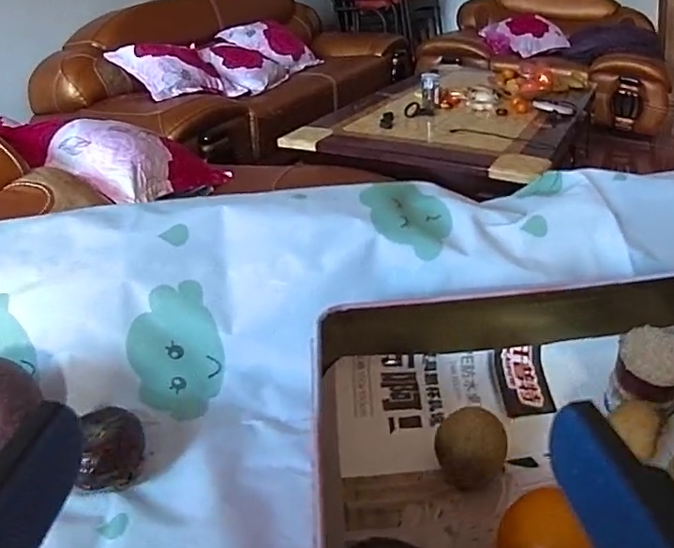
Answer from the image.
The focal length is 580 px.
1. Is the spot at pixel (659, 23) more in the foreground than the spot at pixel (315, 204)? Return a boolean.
false
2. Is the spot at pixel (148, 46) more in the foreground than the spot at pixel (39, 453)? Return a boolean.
false
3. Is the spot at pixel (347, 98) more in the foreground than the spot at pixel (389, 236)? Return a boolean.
false
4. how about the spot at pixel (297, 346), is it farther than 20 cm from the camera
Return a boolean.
true
